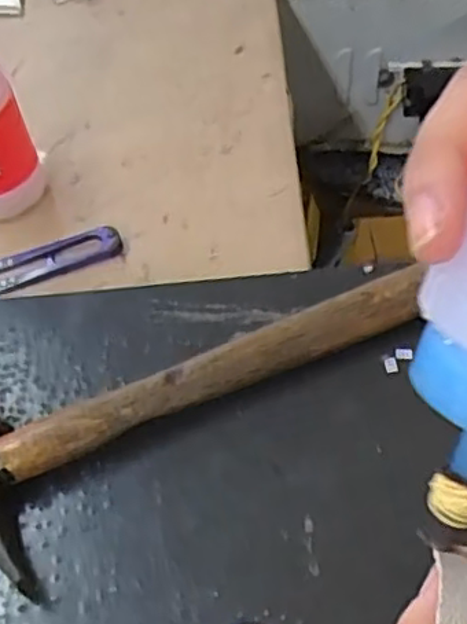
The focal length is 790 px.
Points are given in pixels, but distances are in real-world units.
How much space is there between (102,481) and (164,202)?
0.186 meters

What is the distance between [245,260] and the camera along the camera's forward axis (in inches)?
17.31

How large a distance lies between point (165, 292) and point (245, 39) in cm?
23.0

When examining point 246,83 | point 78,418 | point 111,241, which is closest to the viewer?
point 78,418

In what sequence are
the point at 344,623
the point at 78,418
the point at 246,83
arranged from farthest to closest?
1. the point at 246,83
2. the point at 78,418
3. the point at 344,623

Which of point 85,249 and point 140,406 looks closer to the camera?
point 140,406

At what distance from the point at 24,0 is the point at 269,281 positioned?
0.338 m

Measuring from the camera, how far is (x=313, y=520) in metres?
0.322

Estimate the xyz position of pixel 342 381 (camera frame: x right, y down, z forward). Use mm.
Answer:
(51, 32, 361)

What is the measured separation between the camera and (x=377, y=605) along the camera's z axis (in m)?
0.301

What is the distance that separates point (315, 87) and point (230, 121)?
8.52 inches

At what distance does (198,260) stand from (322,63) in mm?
298

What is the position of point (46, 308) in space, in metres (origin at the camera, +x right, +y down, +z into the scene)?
(-0.092, -0.002, 0.394)

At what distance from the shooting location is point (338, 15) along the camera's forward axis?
0.619 m

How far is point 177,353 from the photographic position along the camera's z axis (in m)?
0.375

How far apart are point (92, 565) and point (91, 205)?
22.2cm

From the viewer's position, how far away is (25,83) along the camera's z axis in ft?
1.795

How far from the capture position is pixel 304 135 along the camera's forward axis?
721 millimetres

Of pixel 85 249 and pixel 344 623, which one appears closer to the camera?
pixel 344 623

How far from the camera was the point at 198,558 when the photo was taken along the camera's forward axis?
0.317 metres

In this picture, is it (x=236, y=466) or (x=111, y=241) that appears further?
(x=111, y=241)

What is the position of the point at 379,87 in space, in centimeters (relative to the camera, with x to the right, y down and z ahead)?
(12.6, -19.2, 67.4)

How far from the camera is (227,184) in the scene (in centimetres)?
47.1
